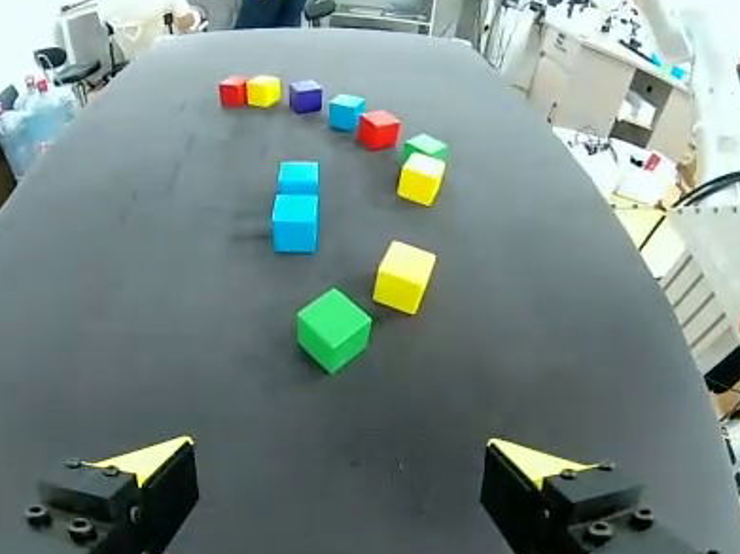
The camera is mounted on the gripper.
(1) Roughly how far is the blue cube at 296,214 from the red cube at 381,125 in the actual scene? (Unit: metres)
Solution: 0.162 metres
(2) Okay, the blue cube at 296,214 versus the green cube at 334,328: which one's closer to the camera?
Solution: The green cube
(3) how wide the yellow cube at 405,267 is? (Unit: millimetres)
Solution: 31 millimetres
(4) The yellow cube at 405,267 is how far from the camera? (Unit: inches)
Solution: 9.7 inches
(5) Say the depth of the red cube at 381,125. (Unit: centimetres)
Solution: 36.4 centimetres
